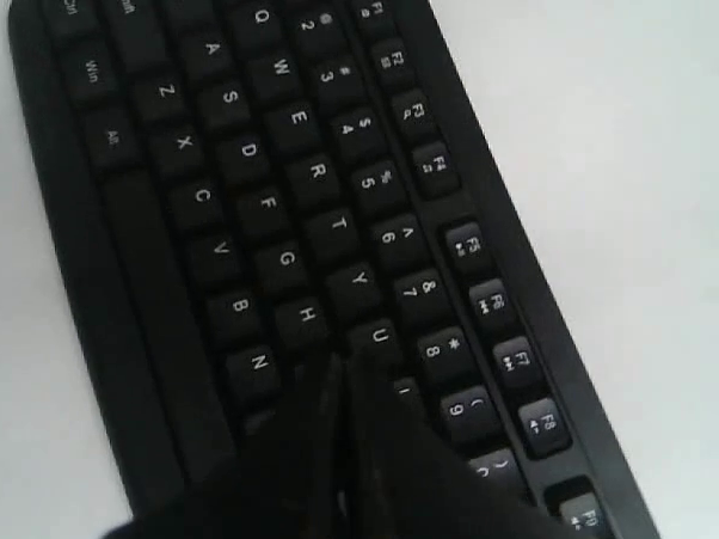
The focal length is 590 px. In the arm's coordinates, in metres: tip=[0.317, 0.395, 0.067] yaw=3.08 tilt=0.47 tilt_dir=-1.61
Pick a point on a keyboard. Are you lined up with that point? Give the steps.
Keyboard: at (271, 184)
Spot straight below the gripper: (338, 396)
Error right in the picture ≈ -0.022 m
Error up in the picture ≈ 0.065 m
Picture right, in the arm's axes = (cos(yaw), sin(yaw)) = (cos(3.08), sin(3.08)) = (-0.998, 0.062)
Picture up, in the arm's axes = (-sin(yaw), cos(yaw)) = (-0.062, -0.998)
Move = error right * picture right + error up * picture up = -0.022 * (-0.998, 0.062) + 0.065 * (-0.062, -0.998) = (0.018, -0.066) m
New position = tip + move = (0.317, 0.395) + (0.018, -0.066) = (0.335, 0.329) m
Length of the move = sqrt(0.018^2 + (-0.066)^2) = 0.068 m
Lined up (within 0.02 m)? 0.068 >= 0.02, so no
